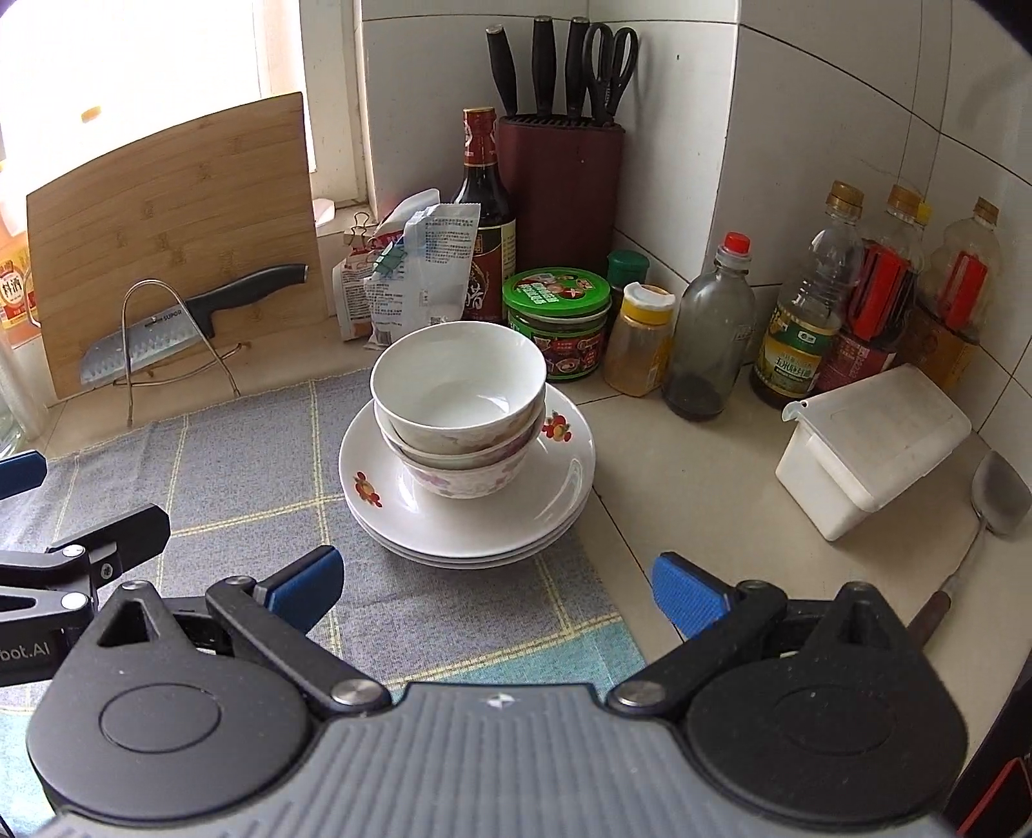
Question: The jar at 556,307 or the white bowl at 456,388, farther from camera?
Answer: the jar

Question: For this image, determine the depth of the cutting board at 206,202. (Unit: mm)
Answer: 367 mm

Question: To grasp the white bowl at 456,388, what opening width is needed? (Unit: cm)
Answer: 10.5 cm

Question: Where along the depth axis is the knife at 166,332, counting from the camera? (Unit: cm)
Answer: 39.2 cm

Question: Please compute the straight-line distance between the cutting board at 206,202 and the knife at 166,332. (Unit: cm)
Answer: 13.8 cm

